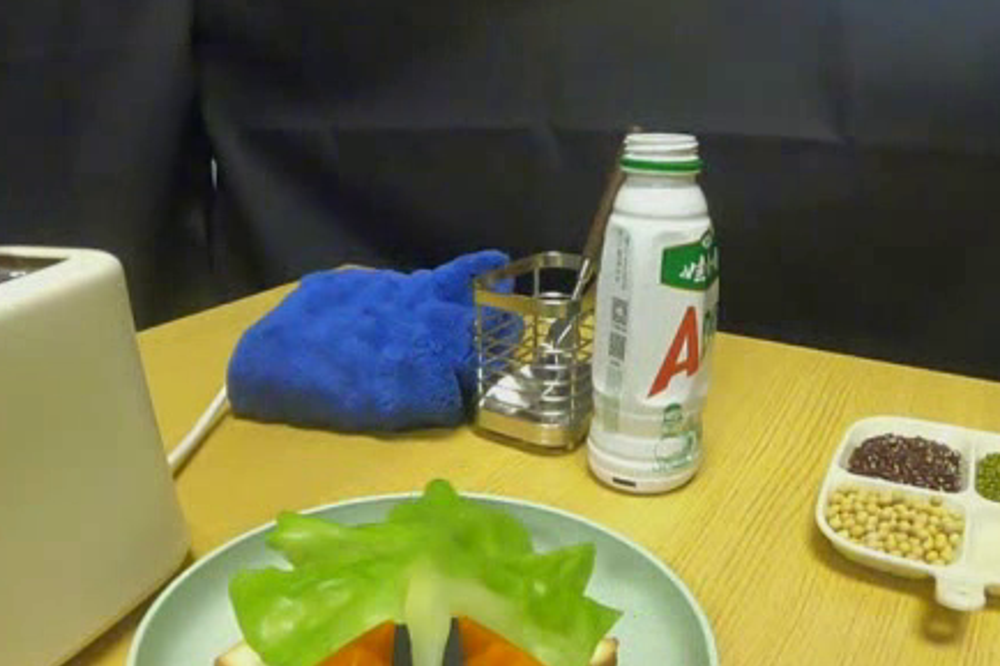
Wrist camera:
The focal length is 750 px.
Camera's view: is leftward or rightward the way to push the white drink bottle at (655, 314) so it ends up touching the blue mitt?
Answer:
leftward
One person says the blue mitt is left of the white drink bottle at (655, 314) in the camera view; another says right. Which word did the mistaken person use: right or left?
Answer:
right
